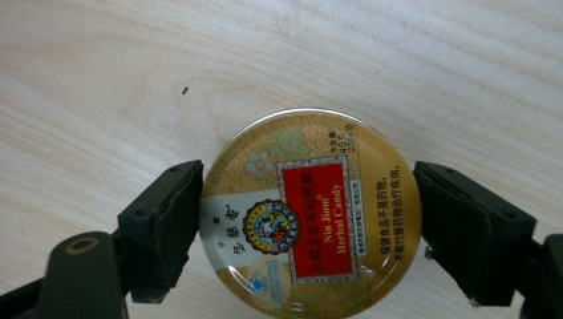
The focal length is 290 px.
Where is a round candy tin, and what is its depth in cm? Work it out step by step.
Position in the image: (310, 217)
Opposite edges: (201, 213), (420, 213)
Span in the image = 420 - 201 = 219 px
Real span: about 5.7 cm
Depth = focal length * real span / span in the image = 290 * 5.7 / 219 = 7.5 cm
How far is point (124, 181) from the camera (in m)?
0.115
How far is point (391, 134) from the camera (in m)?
0.106
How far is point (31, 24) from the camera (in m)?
0.106
